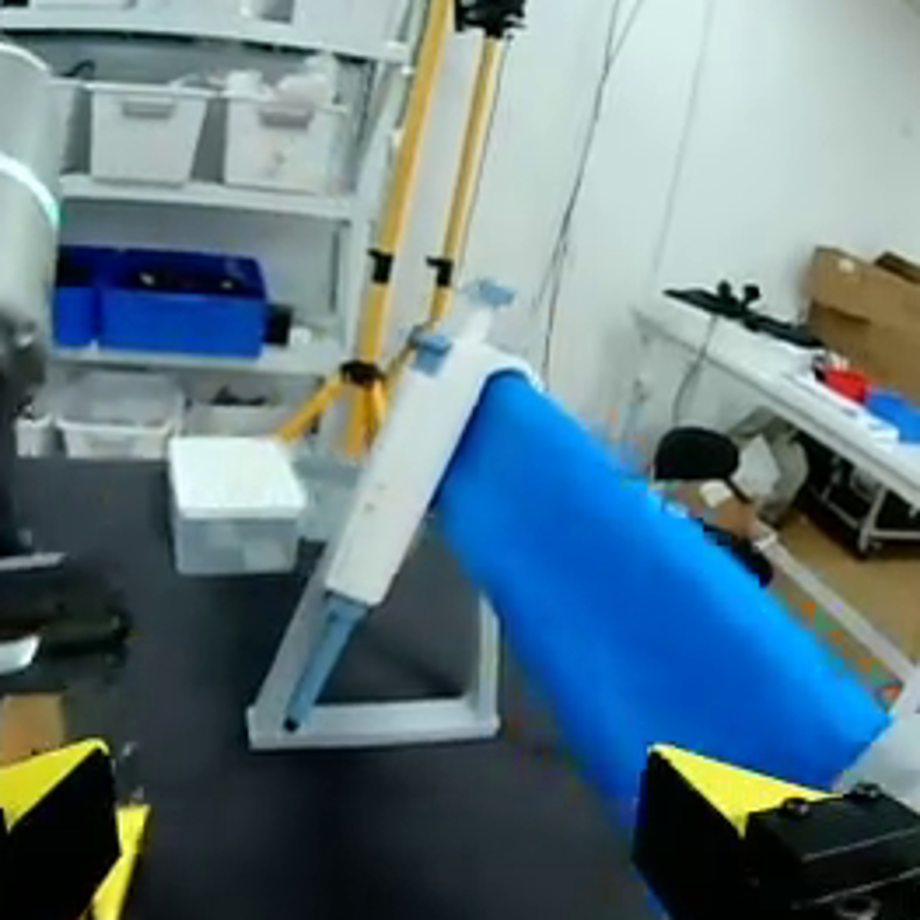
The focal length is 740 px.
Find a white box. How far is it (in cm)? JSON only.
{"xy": [239, 498], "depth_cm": 58.2}
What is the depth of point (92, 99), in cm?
148.7
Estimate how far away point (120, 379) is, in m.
2.090
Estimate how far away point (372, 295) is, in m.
1.761
